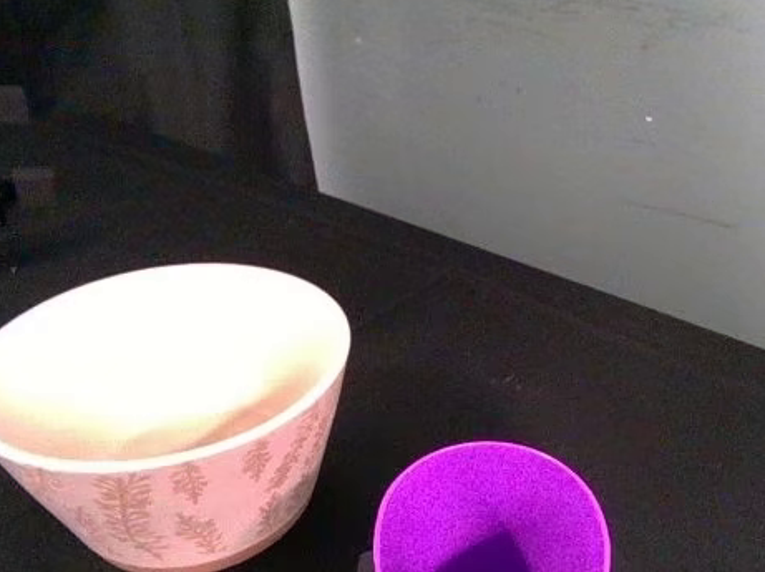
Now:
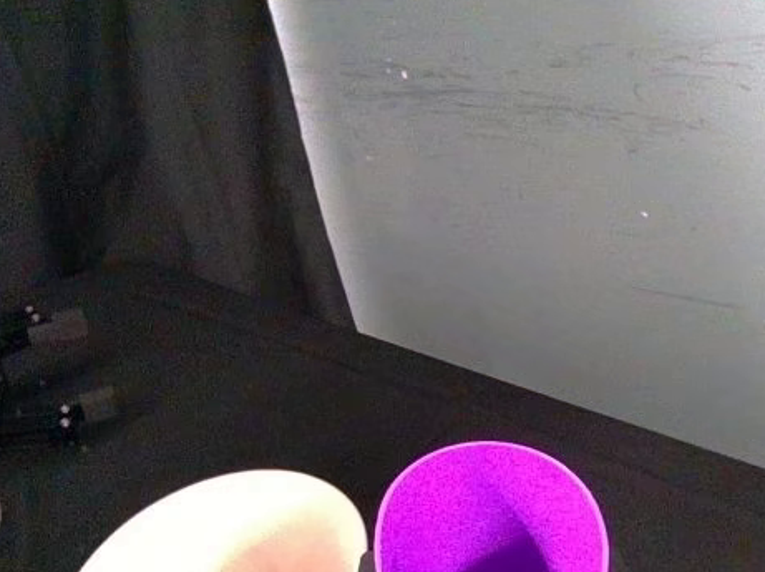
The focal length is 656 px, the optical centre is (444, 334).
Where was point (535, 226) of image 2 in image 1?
[529, 126]
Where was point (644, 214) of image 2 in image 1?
[648, 119]
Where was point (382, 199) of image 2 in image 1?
[367, 88]
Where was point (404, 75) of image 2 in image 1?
out of view
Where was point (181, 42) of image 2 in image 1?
out of view
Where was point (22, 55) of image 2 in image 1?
out of view
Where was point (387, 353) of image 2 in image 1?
[366, 217]
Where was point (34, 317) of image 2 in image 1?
out of view
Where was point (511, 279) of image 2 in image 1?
[497, 185]
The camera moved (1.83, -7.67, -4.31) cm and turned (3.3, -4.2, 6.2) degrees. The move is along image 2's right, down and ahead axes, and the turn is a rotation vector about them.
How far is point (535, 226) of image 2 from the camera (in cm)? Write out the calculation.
In image 1: (529, 126)
Lens distortion: small
Corrected for the turn = (529, 126) rotated by (-3.3, 4.2, -6.2) degrees = (556, 154)
Disparity in y = 154 - 226 = -72 px
Pixels from centre = 154 - 334 = -180 px
Depth = (focal length * move down - pixels from centre * move ahead) / disparity = (656 * (-7.67) - (-180) * (-4.31)) / (-72) = (-5031.52 - 775.8) / (-72) = -5807.32 / (-72) = 80.7 cm
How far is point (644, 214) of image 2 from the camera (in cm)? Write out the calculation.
In image 1: (648, 119)
Lens distortion: small
Corrected for the turn = (648, 119) rotated by (-3.3, 4.2, -6.2) degrees = (675, 132)
Disparity in y = 132 - 214 = -82 px
Pixels from centre = 132 - 334 = -202 px
Depth = (focal length * move down - pixels from centre * move ahead) / disparity = (656 * (-7.67) - (-202) * (-4.31)) / (-82) = (-5031.52 - 870.62) / (-82) = -5902.14 / (-82) = 72.0 cm
